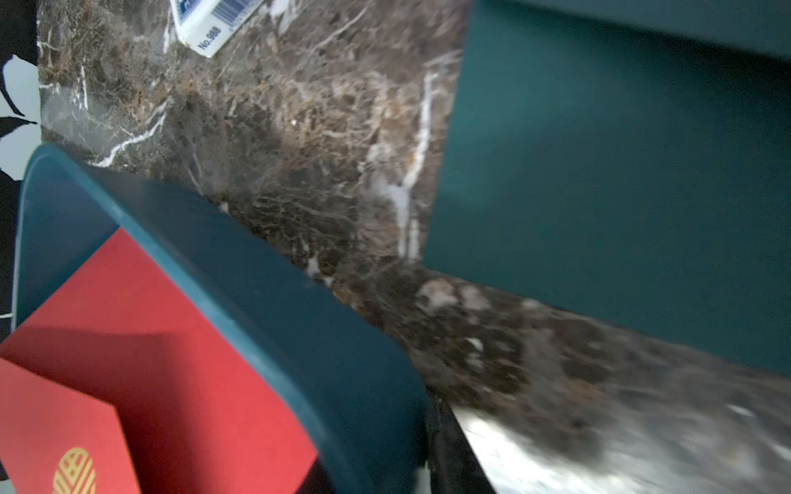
To push the dark green envelope near (614, 203) off the nearer of the photo's left and right edges, which side of it do I poke, right or left? Answer: left
Would pushing the dark green envelope near (614, 203) to the right, as seen from the camera, move it toward the red envelope near (64, 453)? Answer: no
Moving your eyes downward from the top of the picture, which do you hit first: the dark green envelope near (614, 203) or the red envelope near (64, 453)? Answer: the dark green envelope
If the red envelope near (64, 453) were pushed to the left in the image, would it end up nearer the photo's centre? Answer: no
